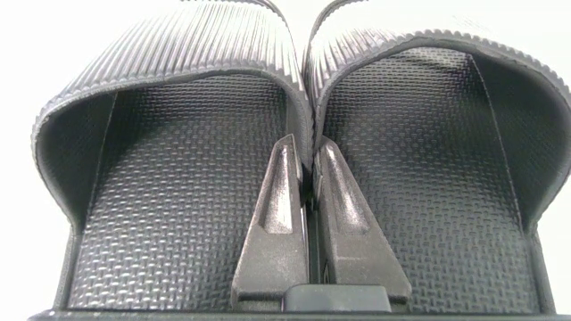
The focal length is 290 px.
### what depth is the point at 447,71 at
~15.8 cm

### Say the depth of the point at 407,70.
~15.9 cm

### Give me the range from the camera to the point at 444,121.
~15.2 cm

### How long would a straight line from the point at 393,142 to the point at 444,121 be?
~3.0 cm

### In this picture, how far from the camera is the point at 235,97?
~15.2 cm

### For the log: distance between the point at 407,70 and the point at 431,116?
~2.8 cm

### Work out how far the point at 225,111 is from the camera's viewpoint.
~14.8 cm

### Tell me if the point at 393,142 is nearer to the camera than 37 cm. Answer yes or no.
yes

